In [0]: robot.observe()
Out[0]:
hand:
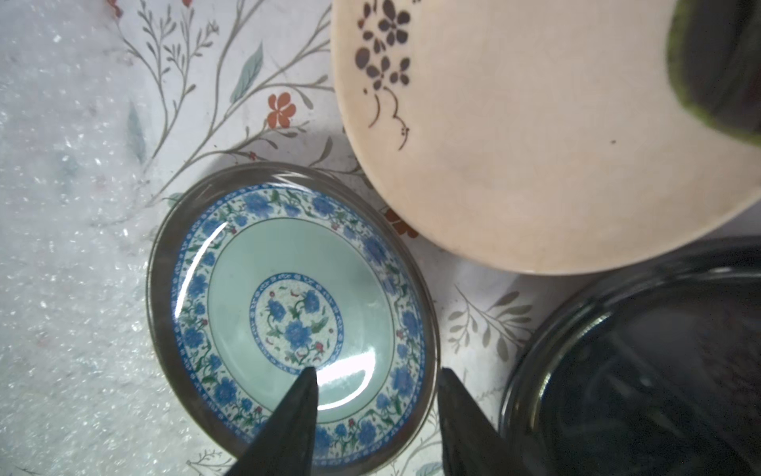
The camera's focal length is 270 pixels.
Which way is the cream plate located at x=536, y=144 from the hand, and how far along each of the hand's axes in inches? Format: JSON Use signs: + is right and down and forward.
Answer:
{"right_in": 2.4, "down_in": -2.8, "forward_in": 1.8}
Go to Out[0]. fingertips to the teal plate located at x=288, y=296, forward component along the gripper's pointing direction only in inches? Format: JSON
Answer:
{"estimate_in": 1.9}
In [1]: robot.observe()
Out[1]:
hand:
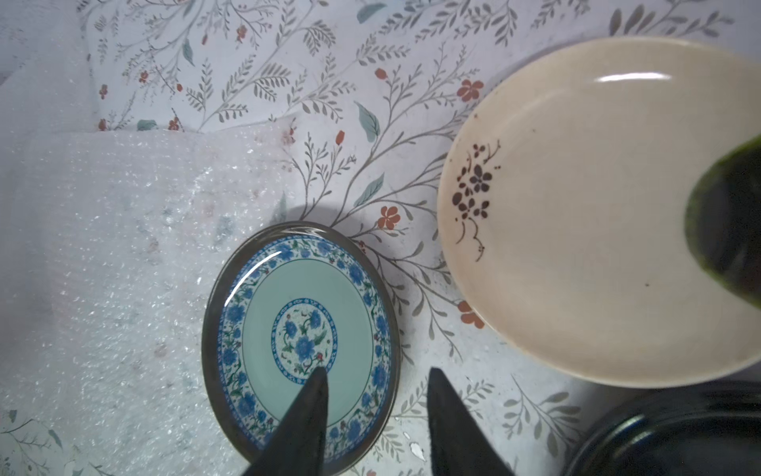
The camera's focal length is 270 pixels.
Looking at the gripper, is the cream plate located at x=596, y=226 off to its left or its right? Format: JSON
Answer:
{"estimate": "right"}
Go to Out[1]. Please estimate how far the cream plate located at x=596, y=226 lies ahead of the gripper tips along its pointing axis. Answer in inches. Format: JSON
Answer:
{"estimate_in": 2.5}
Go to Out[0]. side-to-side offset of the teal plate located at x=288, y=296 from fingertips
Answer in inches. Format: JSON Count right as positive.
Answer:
{"right_in": -1.9}
